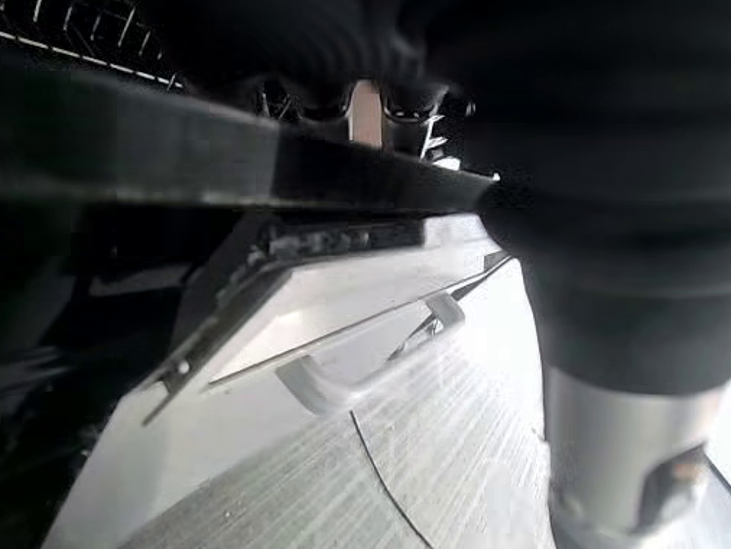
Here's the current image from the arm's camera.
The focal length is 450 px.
[request] How far back from the lens is the point at (236, 275)? (in mm) No need to be exact.
[reply] 96 mm
[request] How far back from the lens is the point at (122, 184)? (in mm) No need to be exact.
[reply] 66 mm
[request] How far back from the lens is the point at (306, 233)? (in mm) No need to be exact.
[reply] 95 mm
